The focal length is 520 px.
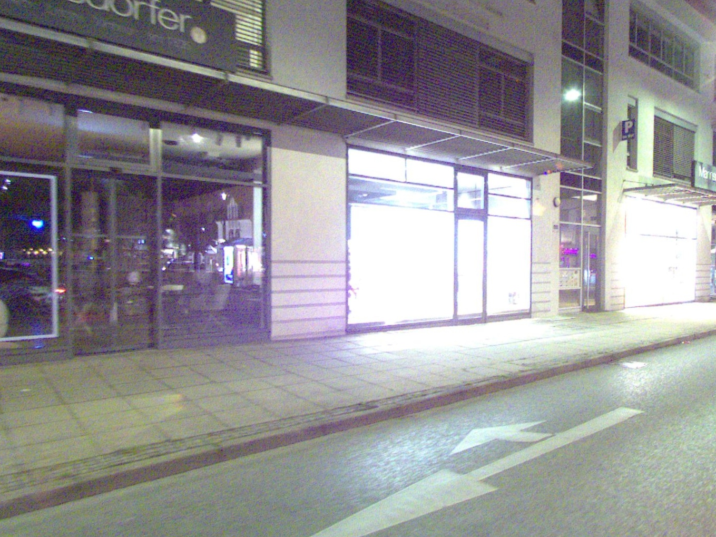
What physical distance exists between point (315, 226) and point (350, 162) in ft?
9.94

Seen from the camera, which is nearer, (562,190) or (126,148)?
(126,148)

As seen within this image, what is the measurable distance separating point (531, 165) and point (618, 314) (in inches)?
188

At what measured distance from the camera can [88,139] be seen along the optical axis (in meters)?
9.65

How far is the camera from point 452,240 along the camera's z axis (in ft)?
38.4

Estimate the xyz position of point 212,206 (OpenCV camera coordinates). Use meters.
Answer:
(-3.67, -1.49, 13.20)

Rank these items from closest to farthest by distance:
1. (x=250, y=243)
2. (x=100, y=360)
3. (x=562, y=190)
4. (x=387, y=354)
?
(x=100, y=360) < (x=387, y=354) < (x=250, y=243) < (x=562, y=190)

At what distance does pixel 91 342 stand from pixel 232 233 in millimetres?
4442

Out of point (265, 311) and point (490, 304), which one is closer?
point (265, 311)

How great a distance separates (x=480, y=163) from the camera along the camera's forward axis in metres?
12.3

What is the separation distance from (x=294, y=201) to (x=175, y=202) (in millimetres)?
7084

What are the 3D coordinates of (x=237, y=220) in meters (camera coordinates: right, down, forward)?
(-2.72, -1.04, 11.80)

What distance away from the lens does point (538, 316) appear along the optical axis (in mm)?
13537

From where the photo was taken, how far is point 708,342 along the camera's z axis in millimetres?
10251

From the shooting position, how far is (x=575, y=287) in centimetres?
1691

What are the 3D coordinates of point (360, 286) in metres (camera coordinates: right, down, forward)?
(0.04, 0.34, 10.52)

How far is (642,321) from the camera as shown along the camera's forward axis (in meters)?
12.8

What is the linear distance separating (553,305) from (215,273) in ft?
29.5

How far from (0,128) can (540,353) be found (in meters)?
9.69

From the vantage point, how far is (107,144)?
10.1 m

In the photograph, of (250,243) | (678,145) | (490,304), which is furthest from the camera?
(678,145)

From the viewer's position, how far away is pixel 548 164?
1278 cm

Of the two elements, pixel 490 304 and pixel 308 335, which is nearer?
pixel 308 335
